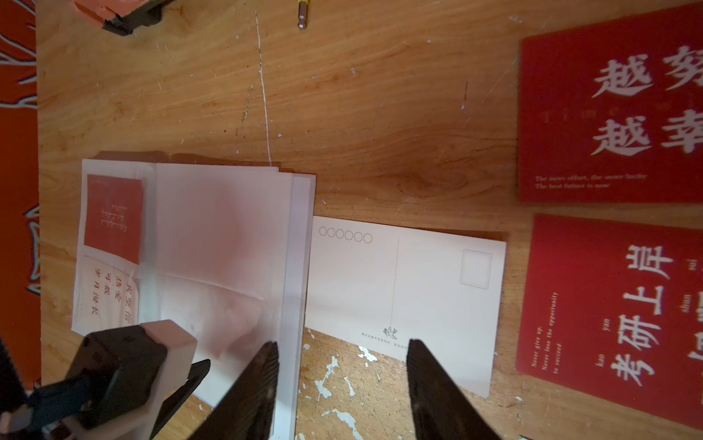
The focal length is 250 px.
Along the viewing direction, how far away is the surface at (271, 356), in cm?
Roughly 8.7 centimeters.
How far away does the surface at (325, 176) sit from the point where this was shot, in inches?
Roughly 8.2 inches.
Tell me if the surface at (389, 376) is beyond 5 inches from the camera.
Yes
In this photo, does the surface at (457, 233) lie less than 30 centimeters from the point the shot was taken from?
Yes
